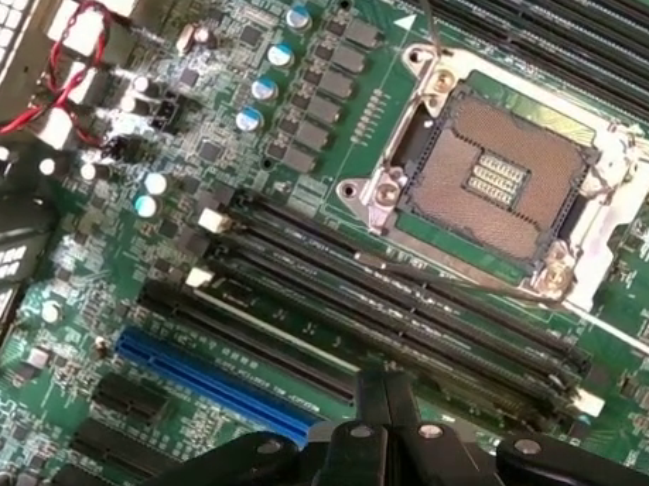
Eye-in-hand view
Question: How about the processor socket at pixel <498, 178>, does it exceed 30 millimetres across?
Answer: yes

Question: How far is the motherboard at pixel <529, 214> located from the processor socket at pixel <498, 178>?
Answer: 17 millimetres

